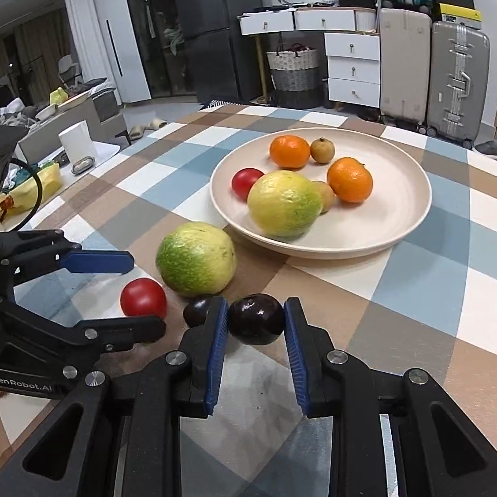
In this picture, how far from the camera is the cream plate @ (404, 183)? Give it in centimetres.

23.3 cm

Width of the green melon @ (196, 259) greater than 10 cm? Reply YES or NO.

NO

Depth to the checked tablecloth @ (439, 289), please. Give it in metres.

0.157 m

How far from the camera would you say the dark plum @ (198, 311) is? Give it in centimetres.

14.8 cm

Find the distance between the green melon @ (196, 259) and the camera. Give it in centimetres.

15.3 cm

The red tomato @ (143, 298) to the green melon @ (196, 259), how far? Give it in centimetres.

4.1 cm

